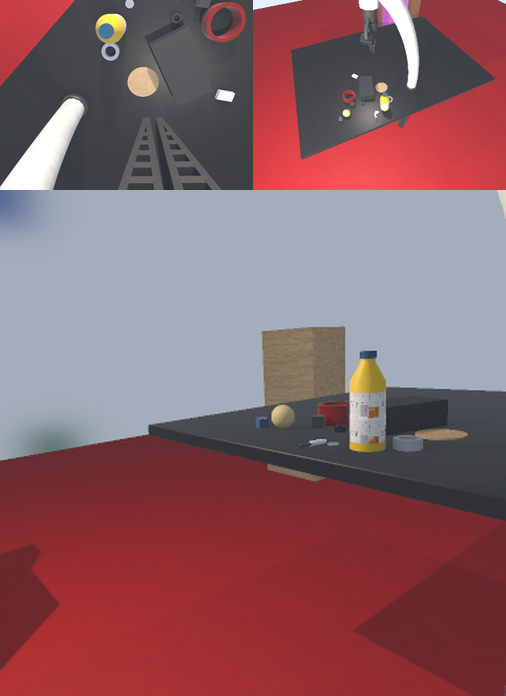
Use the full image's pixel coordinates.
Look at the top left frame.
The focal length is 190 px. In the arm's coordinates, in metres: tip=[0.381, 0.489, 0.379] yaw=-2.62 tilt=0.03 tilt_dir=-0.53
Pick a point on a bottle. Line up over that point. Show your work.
Bottle: at (108, 29)
Spot straight below the gripper: (140, 37)
Gap right in the picture ≈ -0.066 m
Gap up in the picture ≈ 0.038 m
Picture right, in the arm's axes = (cos(yaw), sin(yaw)) = (cos(-2.62), sin(-2.62)) = (-0.867, -0.498)
Picture up, in the arm's axes = (-sin(yaw), cos(yaw)) = (0.498, -0.867)
Move = gap right × picture right + gap up × picture up = -0.066 × (-0.867, -0.498) + 0.038 × (0.498, -0.867) = (0.076, 0.000) m
Target = tip + move = (0.381, 0.489) + (0.076, 0.000) = (0.457, 0.489) m
Length of the move = √(0.076² + 0.000²) = 0.076 m
Lined up before the move (within 0.02 m)? 0.076 ≥ 0.02, so no
